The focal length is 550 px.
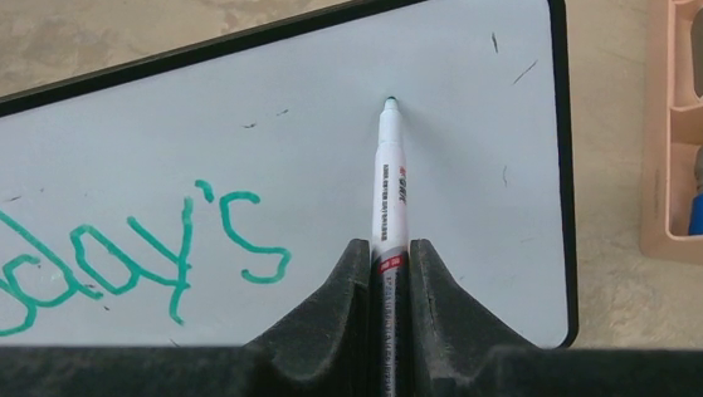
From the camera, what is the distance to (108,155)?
204 mm

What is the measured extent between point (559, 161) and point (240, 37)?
0.436ft

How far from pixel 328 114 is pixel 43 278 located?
135 mm

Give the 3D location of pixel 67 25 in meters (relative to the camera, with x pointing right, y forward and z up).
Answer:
(-0.223, 0.447, 0.137)

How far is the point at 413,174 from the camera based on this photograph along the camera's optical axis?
218 millimetres

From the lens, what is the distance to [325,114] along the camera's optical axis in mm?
202

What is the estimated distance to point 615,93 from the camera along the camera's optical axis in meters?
0.365

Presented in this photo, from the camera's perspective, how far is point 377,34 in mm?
186

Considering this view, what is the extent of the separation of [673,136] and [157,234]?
1.011ft

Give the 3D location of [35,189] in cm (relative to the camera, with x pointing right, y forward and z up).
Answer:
(-11.5, 20.9, 0.3)

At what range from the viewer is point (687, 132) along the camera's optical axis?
32.6cm

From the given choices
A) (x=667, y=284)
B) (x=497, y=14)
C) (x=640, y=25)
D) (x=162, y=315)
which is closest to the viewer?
(x=497, y=14)

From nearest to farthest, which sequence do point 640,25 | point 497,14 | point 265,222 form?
point 497,14 < point 265,222 < point 640,25

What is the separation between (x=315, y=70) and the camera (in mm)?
192

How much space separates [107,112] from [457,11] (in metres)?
0.125

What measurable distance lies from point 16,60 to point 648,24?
478 millimetres

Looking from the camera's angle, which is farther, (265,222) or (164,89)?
(265,222)

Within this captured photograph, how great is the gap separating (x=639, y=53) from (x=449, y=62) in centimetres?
25.4

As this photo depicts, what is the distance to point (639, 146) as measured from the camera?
0.351m

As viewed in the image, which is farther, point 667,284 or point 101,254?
point 667,284

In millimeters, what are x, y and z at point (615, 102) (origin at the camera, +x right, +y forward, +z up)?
(183, 363, 67)

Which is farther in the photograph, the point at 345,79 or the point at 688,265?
the point at 688,265

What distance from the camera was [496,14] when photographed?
0.185m
